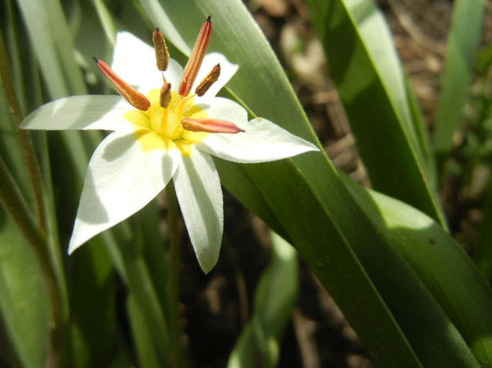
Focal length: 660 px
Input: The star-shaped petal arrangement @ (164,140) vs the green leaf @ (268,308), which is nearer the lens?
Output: star-shaped petal arrangement
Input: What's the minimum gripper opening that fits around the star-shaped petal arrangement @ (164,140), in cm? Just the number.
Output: 3.9
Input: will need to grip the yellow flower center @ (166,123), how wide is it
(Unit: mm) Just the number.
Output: 12
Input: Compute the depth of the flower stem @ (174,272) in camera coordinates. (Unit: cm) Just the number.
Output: 10.5
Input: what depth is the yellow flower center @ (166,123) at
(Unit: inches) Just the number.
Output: 3.7
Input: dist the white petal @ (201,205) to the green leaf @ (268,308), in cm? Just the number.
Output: 5.5
